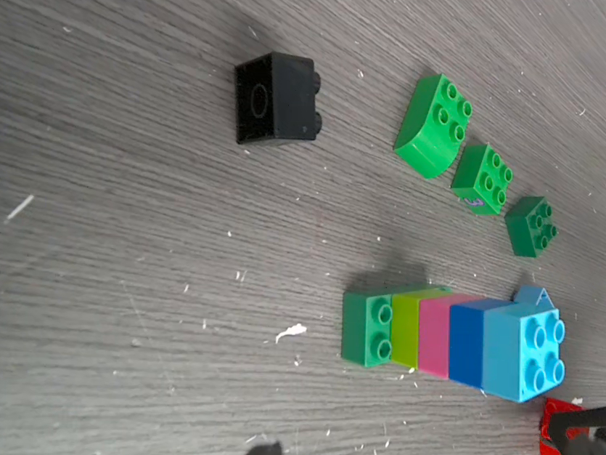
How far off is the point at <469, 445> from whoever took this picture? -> The camera is 0.316 meters from the point at <469, 445>.
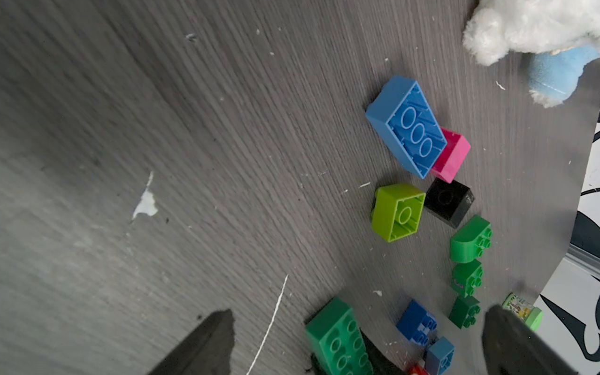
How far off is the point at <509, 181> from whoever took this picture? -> The camera is 0.356 meters from the point at <509, 181>.
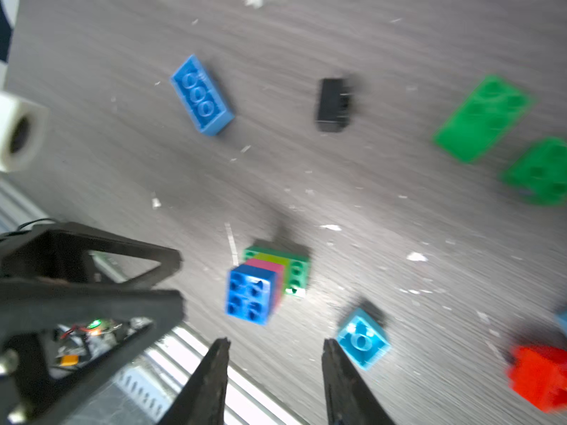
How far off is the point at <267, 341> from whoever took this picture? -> The camera is 0.251 meters from the point at <267, 341>.
